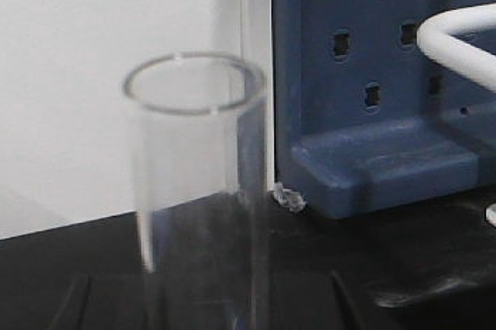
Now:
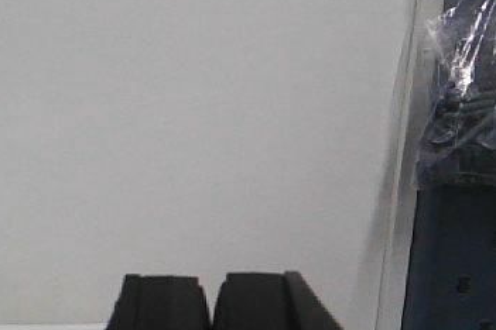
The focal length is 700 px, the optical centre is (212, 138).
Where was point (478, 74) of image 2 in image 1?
out of view
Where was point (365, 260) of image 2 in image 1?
[217, 33]
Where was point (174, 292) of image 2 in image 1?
on the gripper
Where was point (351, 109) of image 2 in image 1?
out of view
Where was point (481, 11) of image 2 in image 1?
out of view
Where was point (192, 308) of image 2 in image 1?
on the gripper
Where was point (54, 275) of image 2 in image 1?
out of view
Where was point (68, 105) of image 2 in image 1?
out of view
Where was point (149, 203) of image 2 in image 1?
out of view
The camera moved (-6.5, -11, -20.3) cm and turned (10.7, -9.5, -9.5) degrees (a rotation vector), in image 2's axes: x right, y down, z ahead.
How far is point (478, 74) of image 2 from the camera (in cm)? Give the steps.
Same point in image 1: out of view, so can't triangulate
Depth by eye ≈ 71.4 cm
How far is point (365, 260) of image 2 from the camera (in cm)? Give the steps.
Same point in image 1: (217, 33)
Lens distortion: small
Without the rotation = (217, 33) rotated by (-10.7, 9.5, 9.5) degrees = (340, 176)
Parallax in y = 176 - 260 = -84 px
Pixels from centre = 176 - 138 = 38 px
Depth = (focal length × move down - pixels from centre × move ahead) / parallax = (700 × (-11) - 38 × (-20.3)) / (-84) = (-7700 - (-771.4)) / (-84) = -6928.6 / (-84) = 82.5 cm
